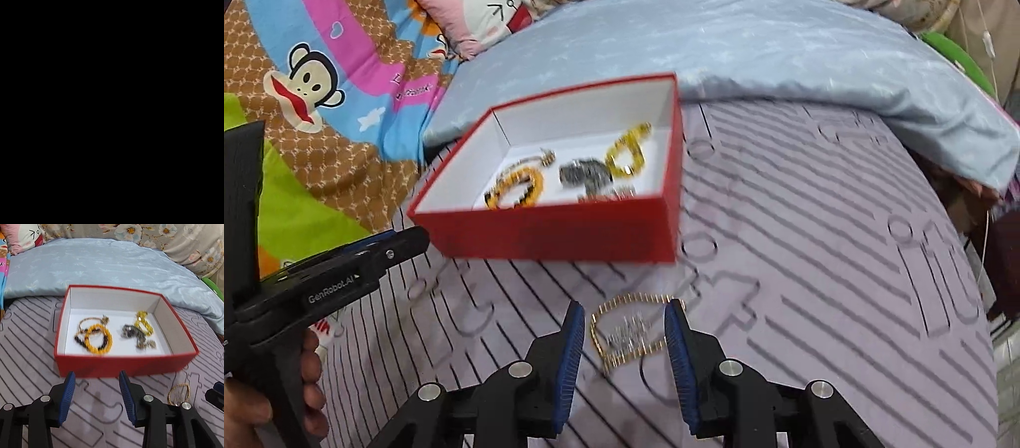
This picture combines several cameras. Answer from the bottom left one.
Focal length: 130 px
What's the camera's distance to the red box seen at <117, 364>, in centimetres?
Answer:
16.9 centimetres
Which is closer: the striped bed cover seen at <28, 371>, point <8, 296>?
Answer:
the striped bed cover seen at <28, 371>
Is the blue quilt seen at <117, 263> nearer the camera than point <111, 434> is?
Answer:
no
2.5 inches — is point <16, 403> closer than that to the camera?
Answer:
no
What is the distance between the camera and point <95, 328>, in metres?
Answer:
0.260 metres
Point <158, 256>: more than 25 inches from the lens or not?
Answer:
yes
